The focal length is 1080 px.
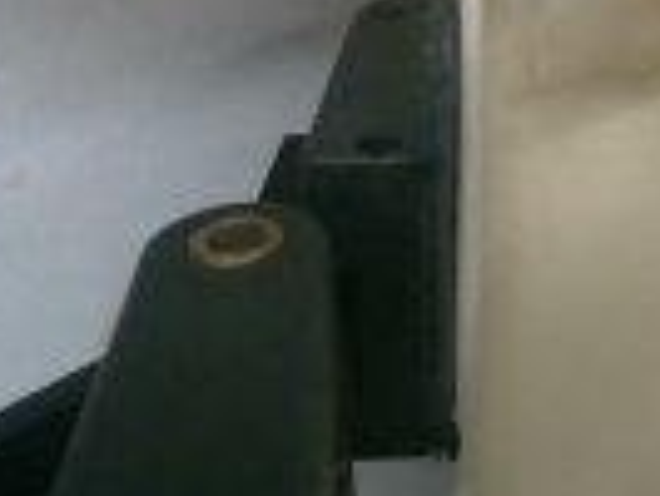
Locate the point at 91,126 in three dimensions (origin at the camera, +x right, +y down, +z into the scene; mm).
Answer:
(-25, -14, 123)

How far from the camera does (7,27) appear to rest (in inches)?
4.94

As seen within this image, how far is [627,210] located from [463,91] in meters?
0.020

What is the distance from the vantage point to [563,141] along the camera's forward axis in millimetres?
93

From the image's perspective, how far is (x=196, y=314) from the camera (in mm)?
64

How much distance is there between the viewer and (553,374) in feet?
0.303

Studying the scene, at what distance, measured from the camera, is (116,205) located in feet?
0.400

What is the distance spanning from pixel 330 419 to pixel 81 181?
0.238 ft

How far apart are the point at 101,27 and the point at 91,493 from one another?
0.261ft

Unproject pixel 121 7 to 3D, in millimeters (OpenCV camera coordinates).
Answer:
(-22, -27, 123)

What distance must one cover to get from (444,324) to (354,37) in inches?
1.00

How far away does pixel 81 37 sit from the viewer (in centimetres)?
12.4

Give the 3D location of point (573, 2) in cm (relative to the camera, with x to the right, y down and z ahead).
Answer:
(2.0, -2.1, 8.7)

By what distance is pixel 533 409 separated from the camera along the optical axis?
0.093 m

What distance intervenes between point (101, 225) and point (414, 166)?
6.1 centimetres

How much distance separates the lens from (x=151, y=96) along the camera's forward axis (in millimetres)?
122

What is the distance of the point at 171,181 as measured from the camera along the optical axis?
4.76 inches
